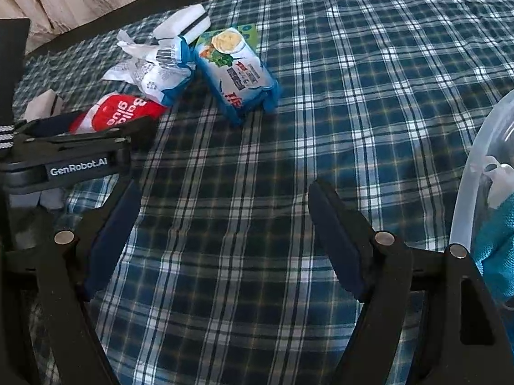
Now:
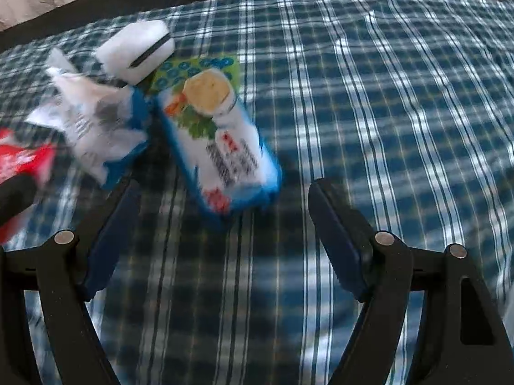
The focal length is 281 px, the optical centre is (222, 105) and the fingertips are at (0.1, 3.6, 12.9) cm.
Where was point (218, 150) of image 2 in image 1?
[233, 70]
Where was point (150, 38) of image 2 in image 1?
[191, 16]
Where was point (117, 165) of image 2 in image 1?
[170, 91]
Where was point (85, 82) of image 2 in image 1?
[147, 46]
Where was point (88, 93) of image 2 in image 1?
[150, 48]
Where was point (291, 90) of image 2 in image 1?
[293, 42]
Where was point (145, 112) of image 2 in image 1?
[189, 57]
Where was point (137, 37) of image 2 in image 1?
[182, 17]
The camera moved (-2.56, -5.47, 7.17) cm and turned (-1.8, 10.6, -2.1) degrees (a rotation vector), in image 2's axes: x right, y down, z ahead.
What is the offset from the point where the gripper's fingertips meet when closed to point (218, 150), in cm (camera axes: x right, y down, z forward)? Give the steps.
In image 1: (233, 70)
Lens distortion: small
Without the rotation = (233, 70) rotated by (1.8, -10.6, 2.1) degrees = (182, 60)
Parallax in y = 60 - 150 = -90 px
Pixels from centre = 60 - 105 = -45 px
Depth = (focal length * move down - pixels from centre * move ahead) / parallax = (281 * (-5.47) - (-45) * 7.17) / (-90) = (-1537.07 - (-322.65)) / (-90) = -1214.42 / (-90) = 13.5 cm
Right of the camera = (x - centre x) * depth / focal length = (218 - 222) * 13.5 / 281 = -0.2 cm
Down from the camera = (y - centre y) * depth / focal length = (150 - 105) * 13.5 / 281 = 2.2 cm
From the fingertips = (right, down, depth) - fingertips = (-0.2, 2.2, 13.5) - (0.1, 3.6, 12.9) = (-0.3, -1.4, 0.6) cm
Between the fingers? maybe
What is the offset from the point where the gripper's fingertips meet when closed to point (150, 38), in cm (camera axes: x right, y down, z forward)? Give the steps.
In image 1: (191, 16)
Lens distortion: too large to triangulate
Estimated depth: about 19.5 cm
Right of the camera: about -5.3 cm
Down from the camera: about -4.9 cm
From the fingertips = (right, down, depth) - fingertips = (-5.3, -4.9, 19.5) - (0.1, 3.6, 12.9) = (-5.4, -8.5, 6.6) cm
Between the fingers? no
